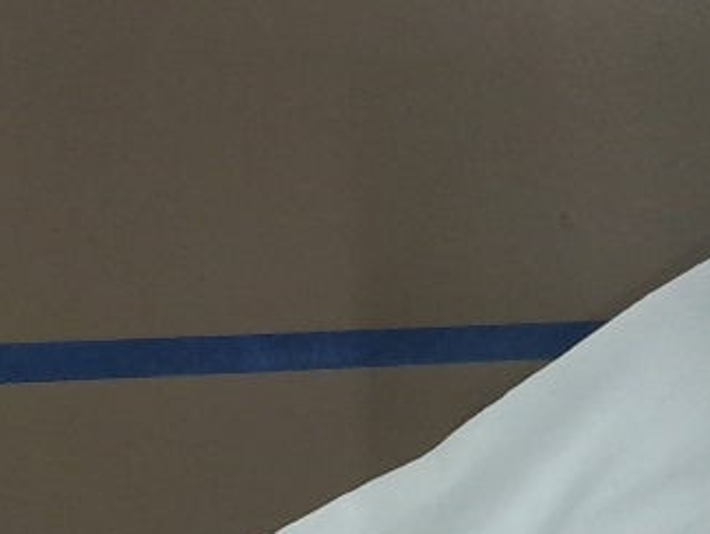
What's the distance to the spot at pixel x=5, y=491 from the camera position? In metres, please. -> The camera is 0.239 metres from the spot at pixel x=5, y=491.
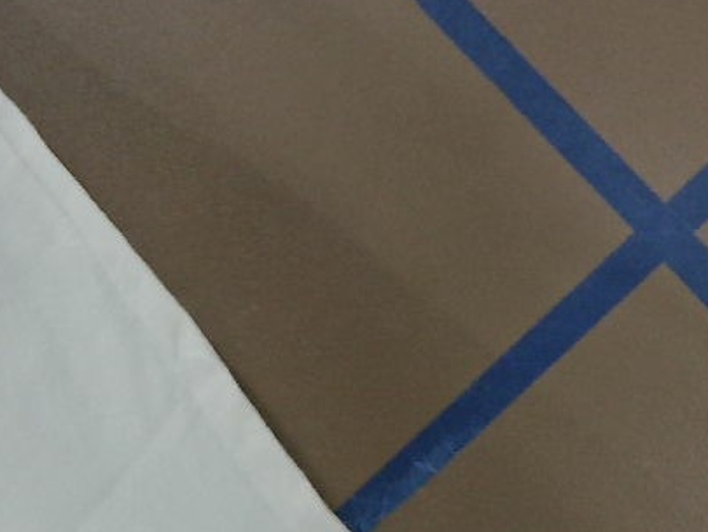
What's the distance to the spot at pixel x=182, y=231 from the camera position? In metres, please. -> The camera is 0.203 metres from the spot at pixel x=182, y=231.
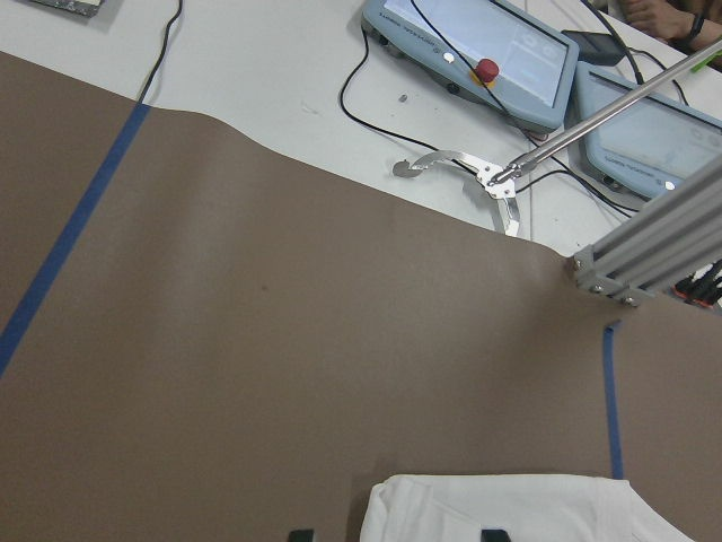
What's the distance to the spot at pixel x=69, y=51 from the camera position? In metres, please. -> The camera is 0.508 metres from the spot at pixel x=69, y=51.
